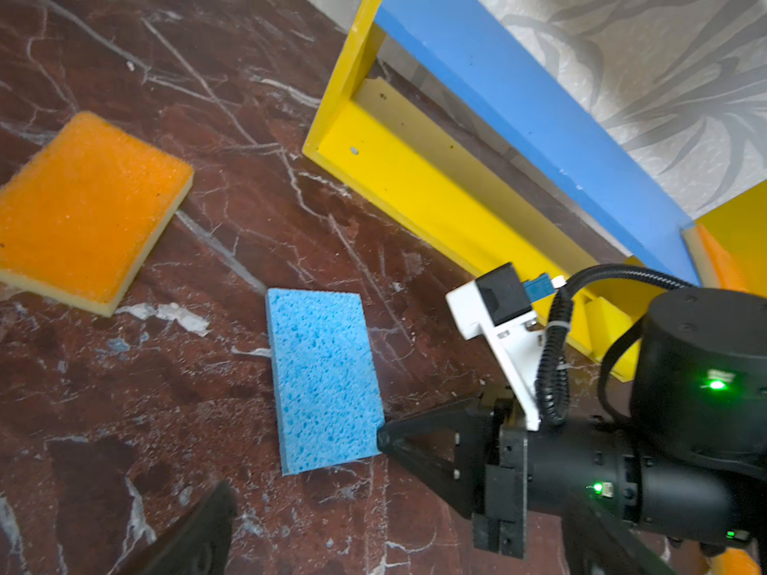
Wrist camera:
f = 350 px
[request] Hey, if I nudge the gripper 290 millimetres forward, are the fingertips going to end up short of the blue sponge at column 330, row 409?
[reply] No
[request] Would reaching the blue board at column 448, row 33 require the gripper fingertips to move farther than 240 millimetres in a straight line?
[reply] Yes
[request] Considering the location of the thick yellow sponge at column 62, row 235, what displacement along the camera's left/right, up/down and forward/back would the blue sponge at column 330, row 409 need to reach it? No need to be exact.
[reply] 141 millimetres to the left; 103 millimetres up; 47 millimetres back
